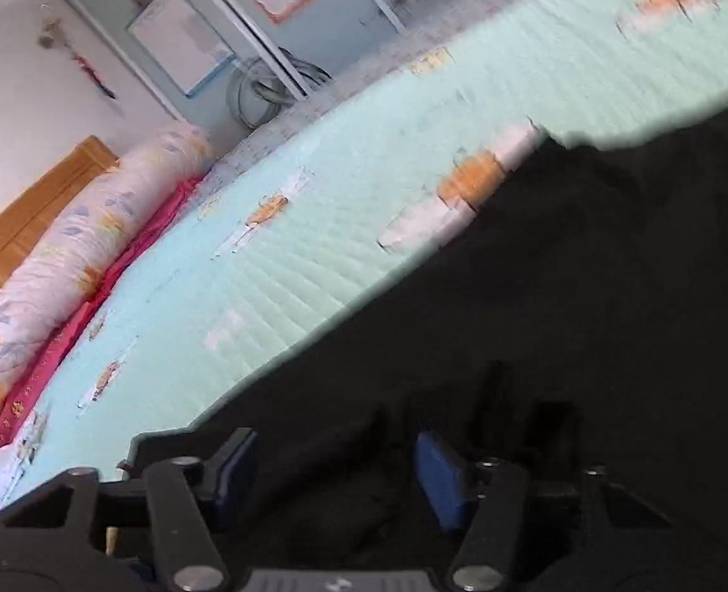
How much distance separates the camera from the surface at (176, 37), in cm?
227.6 centimetres

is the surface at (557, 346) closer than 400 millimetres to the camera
yes

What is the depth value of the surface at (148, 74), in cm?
242.7 centimetres

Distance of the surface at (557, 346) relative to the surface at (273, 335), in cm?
22.4 centimetres

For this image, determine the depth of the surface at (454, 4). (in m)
1.179 metres

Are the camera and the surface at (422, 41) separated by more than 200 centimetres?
no

